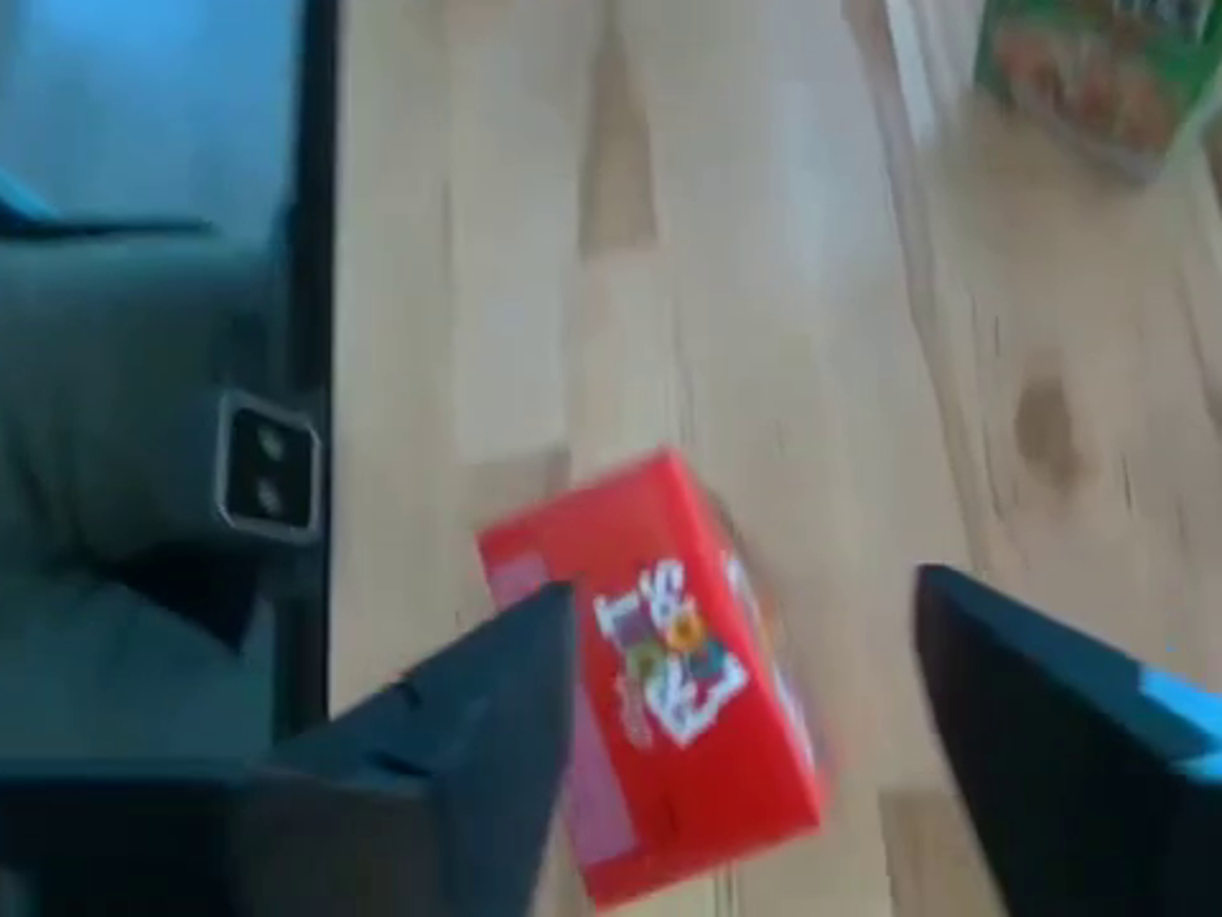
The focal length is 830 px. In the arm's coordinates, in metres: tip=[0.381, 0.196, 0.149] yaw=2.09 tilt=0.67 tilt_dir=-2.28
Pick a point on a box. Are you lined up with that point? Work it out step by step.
Box: pixel (688, 760)
Spot straight below the gripper: (840, 654)
Error right in the image ≈ -0.016 m
Error up in the image ≈ -0.022 m
Image right, in the arm's axes = (cos(yaw), sin(yaw)) = (cos(2.09), sin(2.09)) = (-0.496, 0.868)
Image up, in the arm's axes = (-sin(yaw), cos(yaw)) = (-0.868, -0.496)
Move = error right × image right + error up × image up = -0.016 × (-0.496, 0.868) + (-0.022) × (-0.868, -0.496) = (0.027, -0.003) m
Goal = tip + move = (0.381, 0.196) + (0.027, -0.003) = (0.408, 0.193) m
Distance to move = √(0.027² + (-0.003)²) = 0.027 m
Lined up (within 0.02 m)? 0.027 ≥ 0.02, so no
